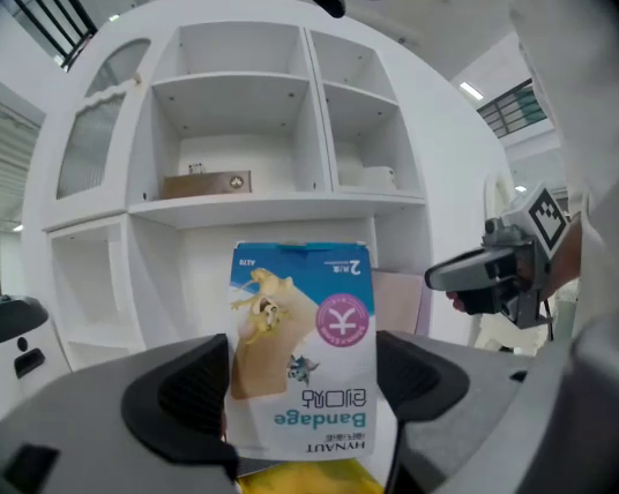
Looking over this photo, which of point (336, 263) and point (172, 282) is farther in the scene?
point (172, 282)

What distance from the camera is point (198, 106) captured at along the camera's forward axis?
35.8 centimetres

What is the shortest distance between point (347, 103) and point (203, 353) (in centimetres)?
62.5

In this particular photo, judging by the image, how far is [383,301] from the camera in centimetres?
46.8

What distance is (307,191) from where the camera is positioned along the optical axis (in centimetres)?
44.8

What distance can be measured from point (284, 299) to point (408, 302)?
432 mm

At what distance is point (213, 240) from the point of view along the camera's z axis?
53.5 centimetres

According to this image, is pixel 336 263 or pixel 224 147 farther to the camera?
pixel 224 147

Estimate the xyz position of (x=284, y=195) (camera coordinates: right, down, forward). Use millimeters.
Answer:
(-46, -97, 320)

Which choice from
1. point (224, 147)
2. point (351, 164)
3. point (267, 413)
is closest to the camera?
point (267, 413)

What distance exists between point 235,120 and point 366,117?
42.8 cm

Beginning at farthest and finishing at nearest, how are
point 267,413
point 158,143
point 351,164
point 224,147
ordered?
1. point 351,164
2. point 224,147
3. point 158,143
4. point 267,413

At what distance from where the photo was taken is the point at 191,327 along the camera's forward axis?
19.72 inches

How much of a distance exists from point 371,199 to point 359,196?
3.0cm

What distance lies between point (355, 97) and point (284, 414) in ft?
2.08

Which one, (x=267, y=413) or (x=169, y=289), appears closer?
(x=267, y=413)

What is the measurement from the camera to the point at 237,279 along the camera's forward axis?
86 mm

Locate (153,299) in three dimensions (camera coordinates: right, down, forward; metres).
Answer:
(-0.337, 0.112, 0.287)

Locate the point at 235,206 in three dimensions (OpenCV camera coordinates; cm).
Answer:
(-14.9, -8.3, 32.8)

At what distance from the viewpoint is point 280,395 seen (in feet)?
0.23

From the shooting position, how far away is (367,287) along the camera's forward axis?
8.5cm

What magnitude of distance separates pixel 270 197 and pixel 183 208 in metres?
0.17

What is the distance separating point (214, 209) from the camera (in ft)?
1.08
